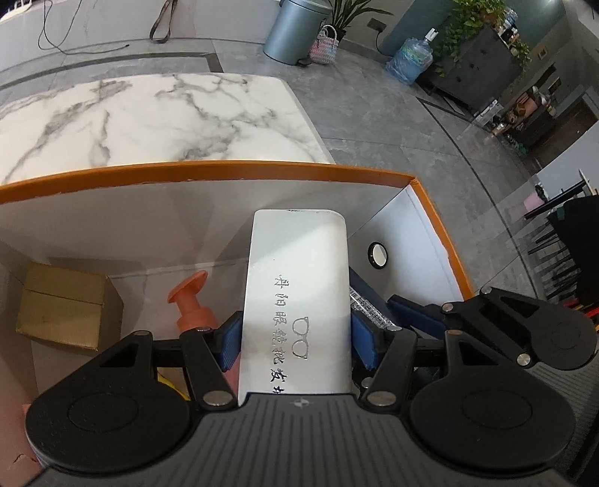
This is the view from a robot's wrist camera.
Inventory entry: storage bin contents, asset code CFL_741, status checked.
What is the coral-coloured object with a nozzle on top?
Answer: A pump bottle
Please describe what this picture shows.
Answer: A black gripper holds a white box printed with Chinese characters over an open, orange-rimmed container of assorted items, beside a white marble-patterned surface in a room with a grey tiled floor.
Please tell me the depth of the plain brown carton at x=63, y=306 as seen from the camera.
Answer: ~108 mm
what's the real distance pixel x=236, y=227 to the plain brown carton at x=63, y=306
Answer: ~119 mm
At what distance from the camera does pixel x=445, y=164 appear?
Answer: ~1448 mm
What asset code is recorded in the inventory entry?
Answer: The recorded asset code is CFL_741.
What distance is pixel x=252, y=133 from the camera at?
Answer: ~308 mm
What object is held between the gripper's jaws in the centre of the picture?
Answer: A white box with dark Chinese characters and an eyeglasses drawing
